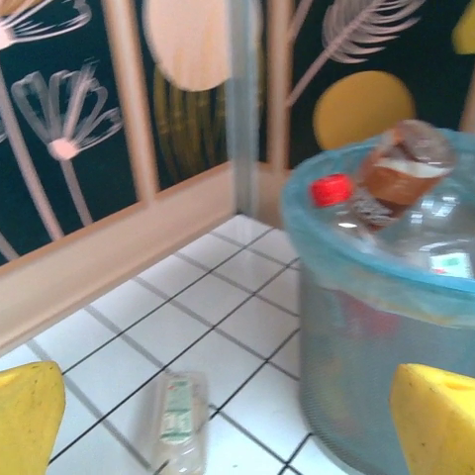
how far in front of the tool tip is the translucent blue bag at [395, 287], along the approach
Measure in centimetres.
12.6
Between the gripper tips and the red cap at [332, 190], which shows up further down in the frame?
The gripper tips.
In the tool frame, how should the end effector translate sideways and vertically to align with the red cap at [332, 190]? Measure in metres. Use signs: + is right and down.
[0.082, 0.026]
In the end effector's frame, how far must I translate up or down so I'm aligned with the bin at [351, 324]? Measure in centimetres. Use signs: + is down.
11.2
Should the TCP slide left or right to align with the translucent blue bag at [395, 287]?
right
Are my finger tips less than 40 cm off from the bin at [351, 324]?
Yep.
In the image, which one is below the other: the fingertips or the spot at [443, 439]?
The spot at [443, 439].
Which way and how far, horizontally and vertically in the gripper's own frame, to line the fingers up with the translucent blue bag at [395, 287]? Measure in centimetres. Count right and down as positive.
[10.1, 5.6]
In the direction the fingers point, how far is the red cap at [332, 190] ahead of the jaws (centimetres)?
21.4
